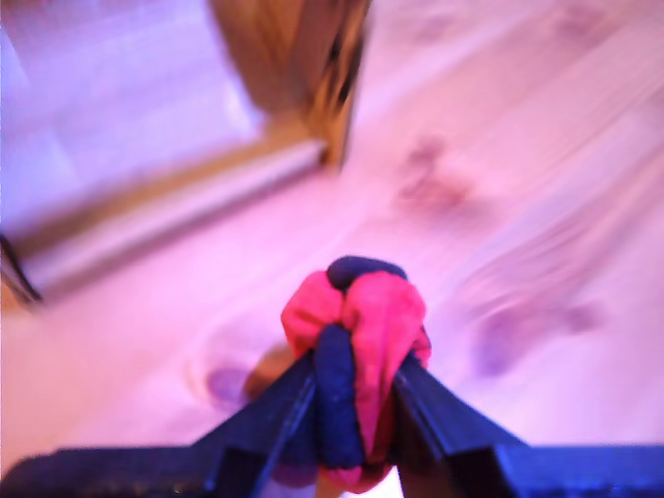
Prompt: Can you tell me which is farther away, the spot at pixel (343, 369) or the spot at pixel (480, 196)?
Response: Looks like the spot at pixel (480, 196).

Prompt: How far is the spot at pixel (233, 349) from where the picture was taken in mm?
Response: Close to 211 mm.

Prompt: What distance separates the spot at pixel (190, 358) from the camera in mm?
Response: Estimated at 207 mm.

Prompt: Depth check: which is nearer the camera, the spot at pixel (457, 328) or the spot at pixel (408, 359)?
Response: The spot at pixel (408, 359), by the look of it.

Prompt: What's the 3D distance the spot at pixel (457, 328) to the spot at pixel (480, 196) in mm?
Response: My estimate is 89 mm.

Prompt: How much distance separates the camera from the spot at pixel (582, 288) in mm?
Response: Roughly 248 mm.

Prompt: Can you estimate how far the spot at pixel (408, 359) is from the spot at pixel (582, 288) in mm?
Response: Somewhere around 175 mm.

